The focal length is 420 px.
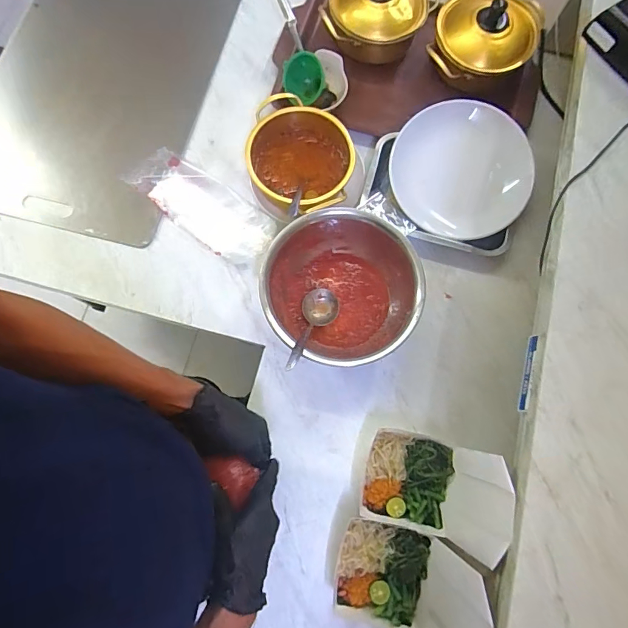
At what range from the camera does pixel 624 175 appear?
20.37 inches

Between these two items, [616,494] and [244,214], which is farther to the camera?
[244,214]

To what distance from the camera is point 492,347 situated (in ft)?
2.176

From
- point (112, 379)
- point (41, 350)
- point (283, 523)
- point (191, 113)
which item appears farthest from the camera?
point (191, 113)

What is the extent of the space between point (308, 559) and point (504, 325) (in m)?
0.463

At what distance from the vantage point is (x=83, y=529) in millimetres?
284

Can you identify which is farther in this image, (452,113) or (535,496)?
(452,113)

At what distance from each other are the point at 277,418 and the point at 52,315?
362 mm

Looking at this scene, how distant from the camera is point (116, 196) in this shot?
716 mm

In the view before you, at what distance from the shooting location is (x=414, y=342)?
0.682 metres

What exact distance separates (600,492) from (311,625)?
42.4 centimetres

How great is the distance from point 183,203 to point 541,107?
692 millimetres

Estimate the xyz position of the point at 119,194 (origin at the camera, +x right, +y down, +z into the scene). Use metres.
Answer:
(-0.334, -0.205, 0.716)

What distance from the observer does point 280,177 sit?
710 mm

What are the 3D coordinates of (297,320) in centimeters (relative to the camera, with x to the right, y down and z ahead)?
(-2.6, 1.1, 67.1)

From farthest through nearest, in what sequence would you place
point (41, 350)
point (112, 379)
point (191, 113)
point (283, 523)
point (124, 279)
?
point (191, 113) > point (124, 279) > point (283, 523) > point (112, 379) > point (41, 350)

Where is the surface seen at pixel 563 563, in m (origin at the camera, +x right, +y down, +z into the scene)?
(0.247, 0.247, 0.412)

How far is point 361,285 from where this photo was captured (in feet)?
2.247

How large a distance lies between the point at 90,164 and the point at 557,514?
2.838ft

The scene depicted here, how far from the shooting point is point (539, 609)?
1.330 ft

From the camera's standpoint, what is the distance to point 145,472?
334 mm

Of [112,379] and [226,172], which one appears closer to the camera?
[112,379]

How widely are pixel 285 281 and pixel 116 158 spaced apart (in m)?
0.387
